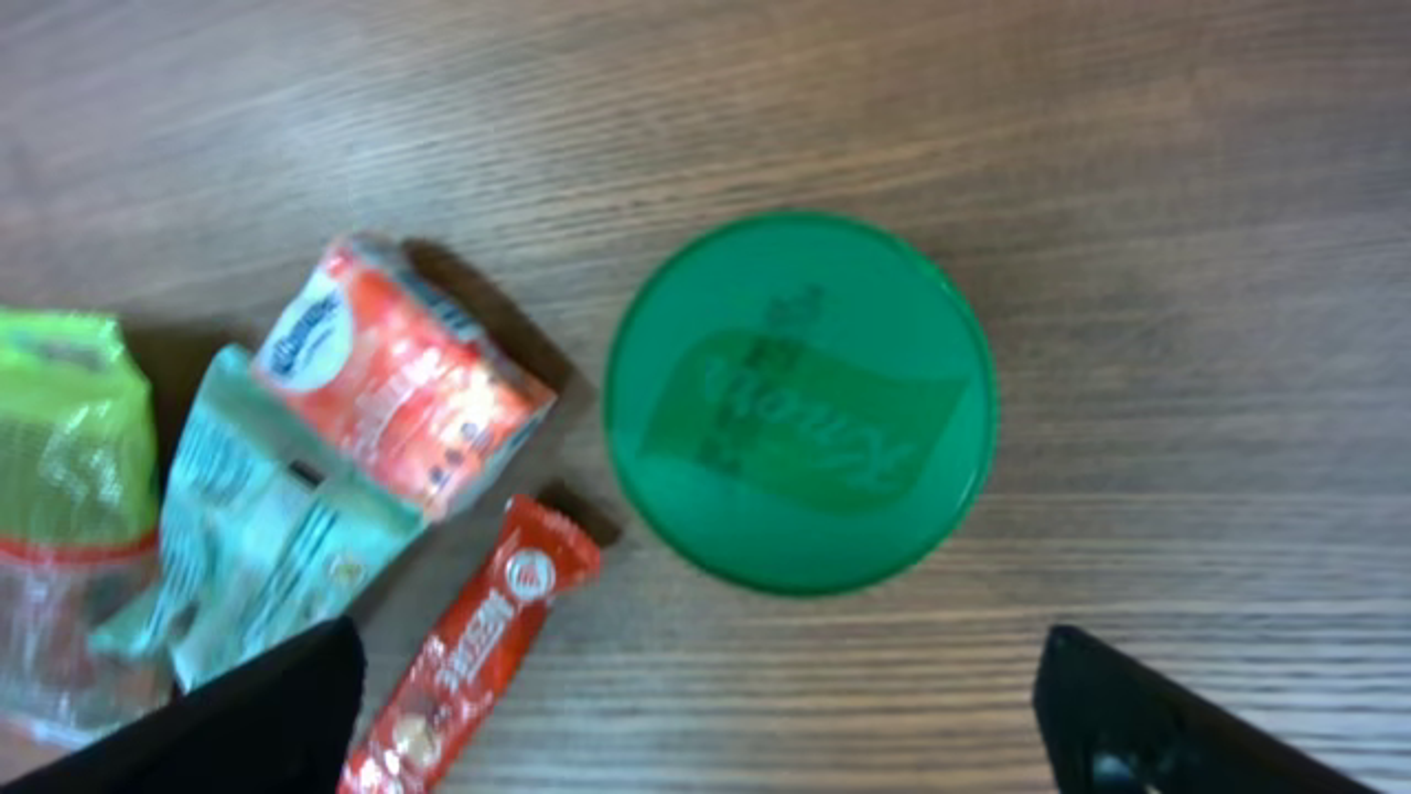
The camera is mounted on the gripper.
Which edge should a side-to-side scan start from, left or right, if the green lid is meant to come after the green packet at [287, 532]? left
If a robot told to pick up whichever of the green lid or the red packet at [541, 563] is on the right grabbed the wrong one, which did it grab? the red packet
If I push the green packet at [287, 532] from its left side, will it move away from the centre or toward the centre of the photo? toward the centre
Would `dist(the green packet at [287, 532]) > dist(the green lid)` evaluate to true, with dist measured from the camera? yes
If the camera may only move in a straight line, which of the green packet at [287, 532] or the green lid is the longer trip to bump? the green packet
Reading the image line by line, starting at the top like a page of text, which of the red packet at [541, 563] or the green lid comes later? the red packet
